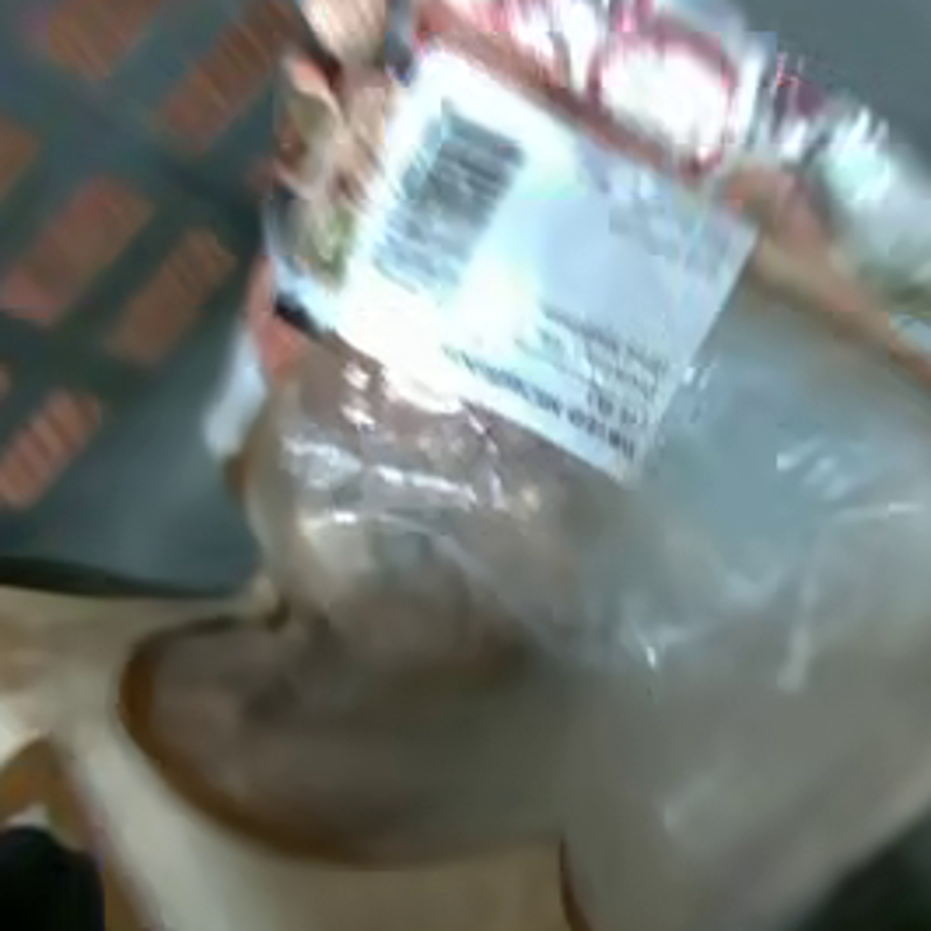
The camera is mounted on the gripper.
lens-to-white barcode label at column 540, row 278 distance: 0.144m
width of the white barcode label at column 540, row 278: 0.046m
